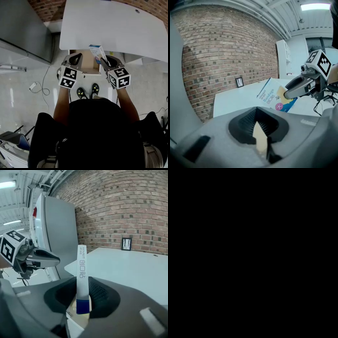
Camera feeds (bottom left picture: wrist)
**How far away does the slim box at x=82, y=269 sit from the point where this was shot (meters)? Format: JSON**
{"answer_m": 0.111}

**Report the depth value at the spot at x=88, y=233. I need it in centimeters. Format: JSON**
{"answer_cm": 85.3}

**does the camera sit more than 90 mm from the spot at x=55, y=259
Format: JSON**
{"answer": true}

